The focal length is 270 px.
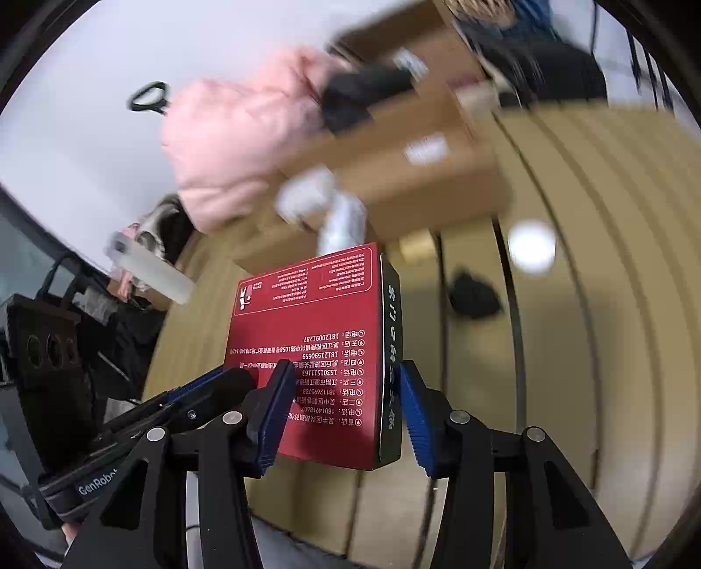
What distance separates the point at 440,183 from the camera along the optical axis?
0.196 metres

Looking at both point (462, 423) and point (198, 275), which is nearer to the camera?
point (462, 423)

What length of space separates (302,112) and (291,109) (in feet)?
0.071

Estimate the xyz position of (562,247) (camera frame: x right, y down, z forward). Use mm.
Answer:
(176, -40, 164)

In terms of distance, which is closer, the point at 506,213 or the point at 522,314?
the point at 522,314

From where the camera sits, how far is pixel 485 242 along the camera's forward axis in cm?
21.0

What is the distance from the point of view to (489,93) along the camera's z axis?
29.1 cm

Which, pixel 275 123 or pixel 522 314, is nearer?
pixel 522 314

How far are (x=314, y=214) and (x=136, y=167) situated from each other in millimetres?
1374

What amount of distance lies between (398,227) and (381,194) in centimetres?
4.4

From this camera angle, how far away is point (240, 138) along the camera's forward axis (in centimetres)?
39.3

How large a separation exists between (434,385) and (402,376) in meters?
0.091

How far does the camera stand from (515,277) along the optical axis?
0.180 metres

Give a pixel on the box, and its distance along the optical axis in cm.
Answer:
[306,342], 13.1 cm

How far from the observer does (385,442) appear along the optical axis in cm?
9.6

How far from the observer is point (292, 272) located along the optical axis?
161mm

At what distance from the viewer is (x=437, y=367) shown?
185 mm

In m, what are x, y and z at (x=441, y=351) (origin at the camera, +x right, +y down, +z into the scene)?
(0.071, 0.041, 0.190)
